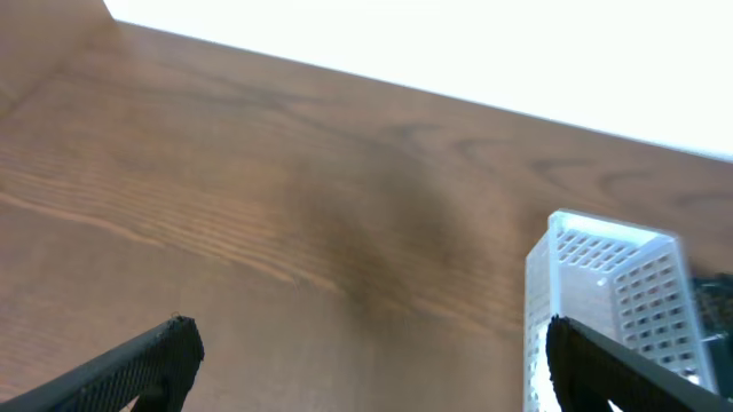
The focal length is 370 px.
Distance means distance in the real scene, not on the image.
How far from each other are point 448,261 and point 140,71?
1.724 feet

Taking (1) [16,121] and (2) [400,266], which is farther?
(1) [16,121]

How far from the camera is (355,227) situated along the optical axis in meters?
0.45

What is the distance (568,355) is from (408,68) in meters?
0.52

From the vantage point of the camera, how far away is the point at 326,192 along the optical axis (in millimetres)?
470

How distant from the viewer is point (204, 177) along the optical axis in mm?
468

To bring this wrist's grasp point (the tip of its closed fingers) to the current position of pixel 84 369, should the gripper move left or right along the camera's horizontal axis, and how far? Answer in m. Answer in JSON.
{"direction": "left", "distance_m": 0.050}

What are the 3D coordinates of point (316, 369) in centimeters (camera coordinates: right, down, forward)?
(-5.2, 16.1, 36.6)

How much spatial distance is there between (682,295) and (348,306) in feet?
1.04

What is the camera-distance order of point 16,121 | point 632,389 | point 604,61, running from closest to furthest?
point 632,389
point 604,61
point 16,121

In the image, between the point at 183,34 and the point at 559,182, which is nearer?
the point at 559,182

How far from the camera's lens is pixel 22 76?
1.668ft

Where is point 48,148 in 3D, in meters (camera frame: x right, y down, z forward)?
(-0.413, -0.075, 0.474)

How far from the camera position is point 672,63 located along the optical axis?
1.443ft

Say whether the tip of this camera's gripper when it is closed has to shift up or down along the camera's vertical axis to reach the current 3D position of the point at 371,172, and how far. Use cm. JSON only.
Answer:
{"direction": "up", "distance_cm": 7.9}

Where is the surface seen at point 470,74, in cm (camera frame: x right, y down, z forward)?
(14.3, -18.7, 52.6)

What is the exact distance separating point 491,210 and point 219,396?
368mm

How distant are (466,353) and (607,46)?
39.5 cm

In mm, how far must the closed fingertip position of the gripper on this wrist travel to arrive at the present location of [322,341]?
307

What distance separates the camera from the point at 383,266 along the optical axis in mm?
427

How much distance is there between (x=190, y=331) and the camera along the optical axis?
3.68 inches

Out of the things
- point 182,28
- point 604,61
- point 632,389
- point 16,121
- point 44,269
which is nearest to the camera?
point 632,389

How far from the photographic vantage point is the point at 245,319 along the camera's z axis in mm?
385

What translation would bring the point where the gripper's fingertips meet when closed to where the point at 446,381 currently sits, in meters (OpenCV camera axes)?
(0.077, 0.141, 0.274)

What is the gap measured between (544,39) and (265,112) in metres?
0.38

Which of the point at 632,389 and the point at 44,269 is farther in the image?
the point at 44,269

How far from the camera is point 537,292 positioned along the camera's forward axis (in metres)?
0.38
